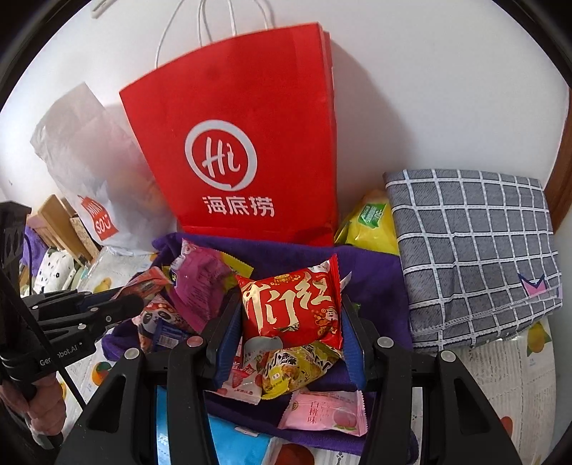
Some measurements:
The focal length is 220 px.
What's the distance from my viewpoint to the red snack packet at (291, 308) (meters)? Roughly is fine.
0.10
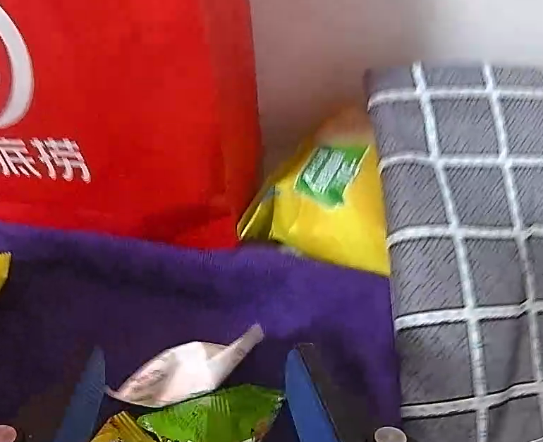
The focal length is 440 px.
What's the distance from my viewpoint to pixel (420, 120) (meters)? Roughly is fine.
0.22
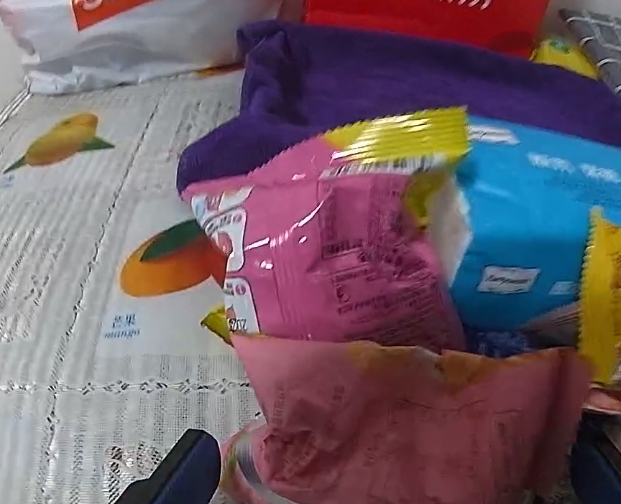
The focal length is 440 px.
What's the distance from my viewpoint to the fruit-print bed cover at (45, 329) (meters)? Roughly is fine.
0.17
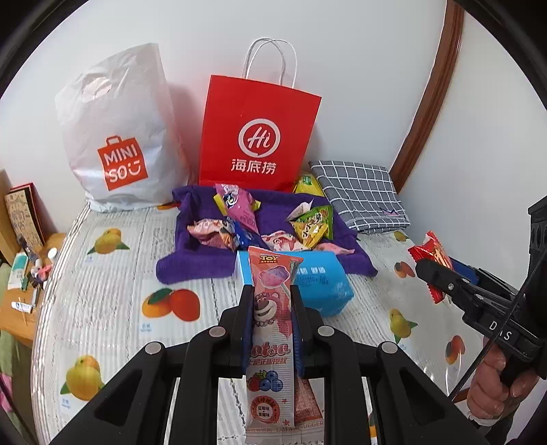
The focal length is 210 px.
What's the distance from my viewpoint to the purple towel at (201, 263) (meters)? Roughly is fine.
0.28
